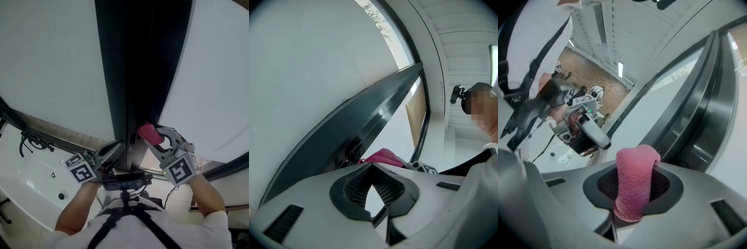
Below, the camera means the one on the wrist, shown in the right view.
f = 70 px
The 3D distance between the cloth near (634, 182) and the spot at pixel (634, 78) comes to three hundred seventy-three centimetres.
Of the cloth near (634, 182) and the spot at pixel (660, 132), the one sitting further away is the spot at pixel (660, 132).
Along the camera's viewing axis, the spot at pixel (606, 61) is two hundred eighty-six centimetres out.
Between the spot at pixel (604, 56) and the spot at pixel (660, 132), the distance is three hundred eighty-six centimetres.
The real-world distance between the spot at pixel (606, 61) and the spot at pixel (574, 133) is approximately four hundred six centimetres.
